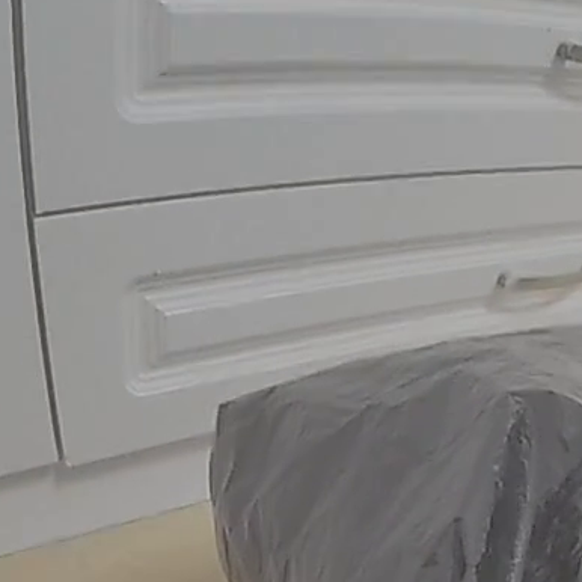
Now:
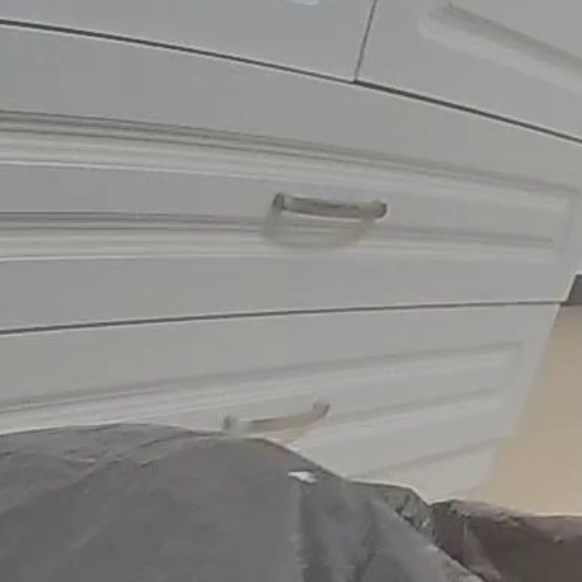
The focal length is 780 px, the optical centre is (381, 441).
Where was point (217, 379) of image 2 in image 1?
[494, 234]
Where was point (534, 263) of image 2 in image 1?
out of view
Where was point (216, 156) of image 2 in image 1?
[502, 2]
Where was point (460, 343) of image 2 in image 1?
out of view
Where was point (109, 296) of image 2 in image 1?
[395, 148]
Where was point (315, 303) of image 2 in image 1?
out of view
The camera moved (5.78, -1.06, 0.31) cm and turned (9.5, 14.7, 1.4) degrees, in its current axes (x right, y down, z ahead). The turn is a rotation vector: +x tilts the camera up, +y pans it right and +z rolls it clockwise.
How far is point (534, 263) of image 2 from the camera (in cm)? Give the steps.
In image 1: out of view, so can't triangulate
Depth by eye ~ 81.7 cm
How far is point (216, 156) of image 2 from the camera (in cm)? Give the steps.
In image 1: (502, 2)
Lens distortion: too large to triangulate
Depth by eye ~ 49.7 cm
